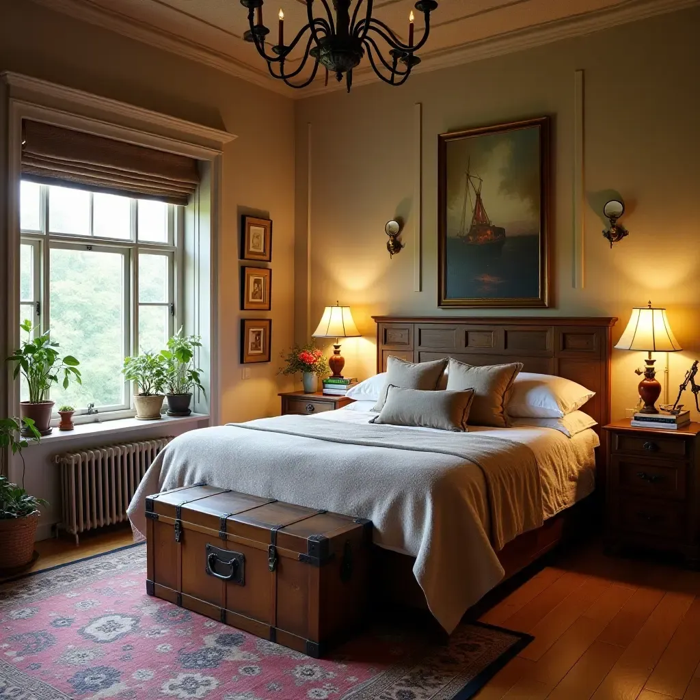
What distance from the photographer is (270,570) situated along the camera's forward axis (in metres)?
2.98

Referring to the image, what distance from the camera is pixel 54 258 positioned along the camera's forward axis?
4.56 meters

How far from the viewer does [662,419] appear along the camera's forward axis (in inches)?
157

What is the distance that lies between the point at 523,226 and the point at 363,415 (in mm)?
1707

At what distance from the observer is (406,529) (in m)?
2.99

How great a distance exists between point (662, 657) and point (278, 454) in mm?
1872

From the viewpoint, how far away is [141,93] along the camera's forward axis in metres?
4.73

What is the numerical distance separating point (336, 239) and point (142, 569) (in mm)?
3068

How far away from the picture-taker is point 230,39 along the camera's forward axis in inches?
193

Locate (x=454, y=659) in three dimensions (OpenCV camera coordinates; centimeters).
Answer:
(42, 125, 286)

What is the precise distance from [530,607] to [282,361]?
3183 mm

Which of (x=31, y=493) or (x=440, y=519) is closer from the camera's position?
(x=440, y=519)

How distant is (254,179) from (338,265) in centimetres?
96

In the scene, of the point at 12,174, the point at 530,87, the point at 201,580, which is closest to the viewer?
the point at 201,580

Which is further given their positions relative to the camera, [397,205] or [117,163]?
[397,205]

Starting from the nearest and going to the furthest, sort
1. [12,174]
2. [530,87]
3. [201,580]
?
[201,580] < [12,174] < [530,87]

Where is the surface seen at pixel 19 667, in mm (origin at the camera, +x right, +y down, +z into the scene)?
(-1286, 1235, 2752)

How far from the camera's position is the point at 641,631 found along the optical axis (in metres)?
3.12

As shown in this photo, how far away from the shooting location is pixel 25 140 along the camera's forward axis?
4176 millimetres

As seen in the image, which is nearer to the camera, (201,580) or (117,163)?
(201,580)

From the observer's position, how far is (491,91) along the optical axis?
5016 mm

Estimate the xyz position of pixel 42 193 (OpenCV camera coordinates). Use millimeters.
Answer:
(-1943, -992, 4473)

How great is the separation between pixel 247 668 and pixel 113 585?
3.86ft
